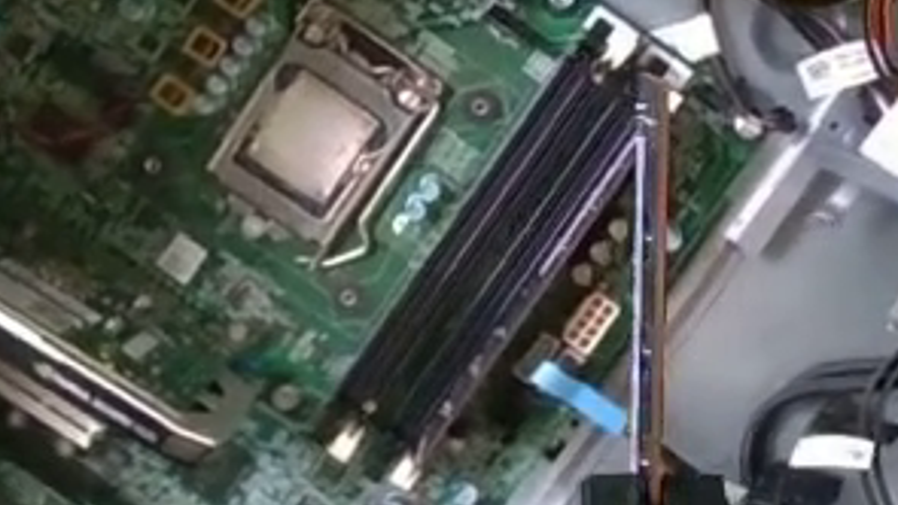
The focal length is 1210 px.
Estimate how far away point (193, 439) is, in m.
0.32
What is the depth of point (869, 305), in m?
0.41
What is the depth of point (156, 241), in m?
0.39
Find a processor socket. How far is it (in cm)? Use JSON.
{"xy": [333, 123], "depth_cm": 37.9}
